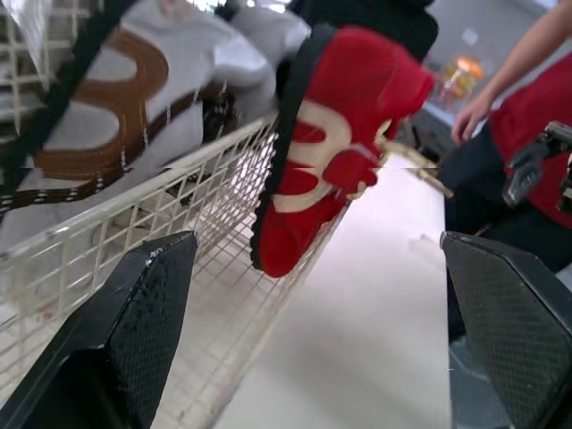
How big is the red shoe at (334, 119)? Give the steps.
Real span ≈ 15.4 cm
Edge pixels: (252, 257), (384, 38)
Apparent span = √((384 − 252)² + (257 − 38)²) = 256 px
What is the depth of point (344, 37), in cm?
17.6
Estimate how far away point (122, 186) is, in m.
0.141
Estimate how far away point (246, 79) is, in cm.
15.7
